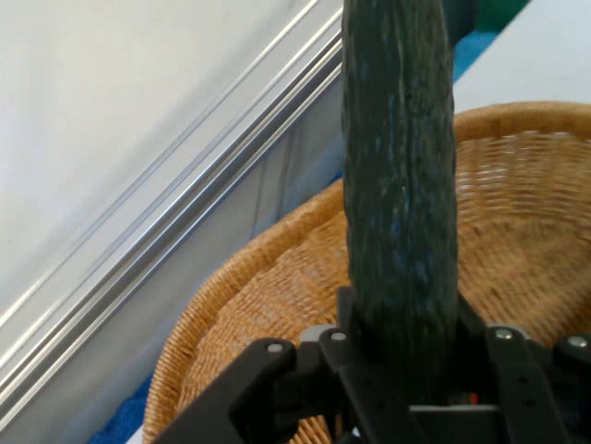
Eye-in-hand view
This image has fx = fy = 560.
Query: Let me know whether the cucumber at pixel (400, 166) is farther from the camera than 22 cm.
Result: No
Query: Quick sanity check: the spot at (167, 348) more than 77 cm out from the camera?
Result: No
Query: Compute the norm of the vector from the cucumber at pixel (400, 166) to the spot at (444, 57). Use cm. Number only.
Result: 2.8
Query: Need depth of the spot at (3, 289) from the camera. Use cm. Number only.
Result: 52.0
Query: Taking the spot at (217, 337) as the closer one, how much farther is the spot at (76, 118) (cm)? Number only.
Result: 15.3
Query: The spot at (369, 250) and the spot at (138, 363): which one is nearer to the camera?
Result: spot at (369, 250)
